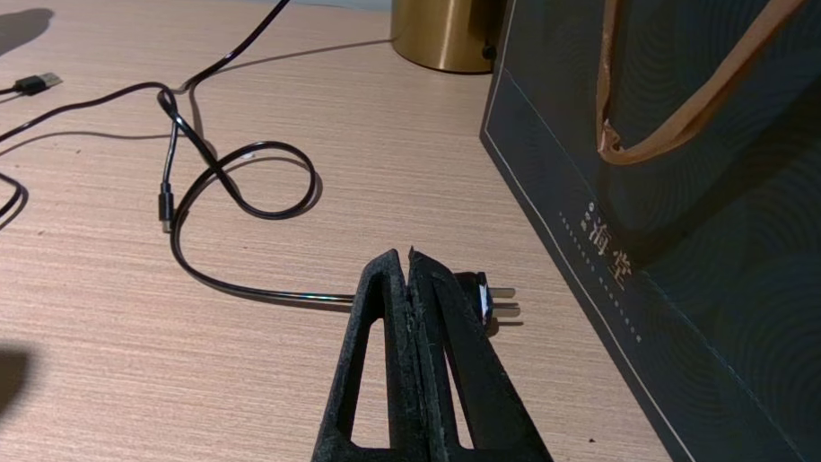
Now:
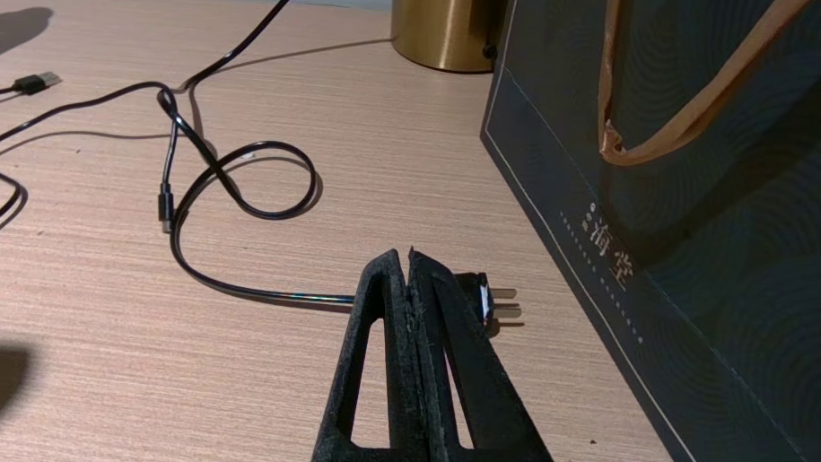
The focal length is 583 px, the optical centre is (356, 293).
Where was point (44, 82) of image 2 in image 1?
[44, 83]
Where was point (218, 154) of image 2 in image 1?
[218, 155]
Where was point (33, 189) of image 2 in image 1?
[34, 189]
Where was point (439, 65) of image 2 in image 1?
[438, 65]
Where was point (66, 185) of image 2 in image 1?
[67, 185]
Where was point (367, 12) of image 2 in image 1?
[366, 12]
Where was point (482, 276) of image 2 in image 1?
[481, 276]
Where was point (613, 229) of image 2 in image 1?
[611, 228]
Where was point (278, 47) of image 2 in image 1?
[278, 47]
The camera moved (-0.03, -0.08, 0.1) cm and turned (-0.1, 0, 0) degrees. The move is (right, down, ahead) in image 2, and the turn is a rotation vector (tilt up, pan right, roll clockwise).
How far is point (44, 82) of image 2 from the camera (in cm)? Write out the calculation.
In image 1: (44, 83)
Lens distortion: small
With the camera's turn undone = (44, 83) rotated by (0.1, 0, 0) degrees = (44, 82)
Shift in x = 44 - 44 = 0 px, too small to triangulate
Depth by eye ≈ 44.5 cm
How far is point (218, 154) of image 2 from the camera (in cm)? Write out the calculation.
In image 1: (218, 155)
Lens distortion: small
With the camera's turn undone = (218, 155) rotated by (0.1, 0, 0) degrees = (218, 154)
Shift in x = 218 - 218 = 0 px, too small to triangulate
Depth by eye ≈ 39.8 cm
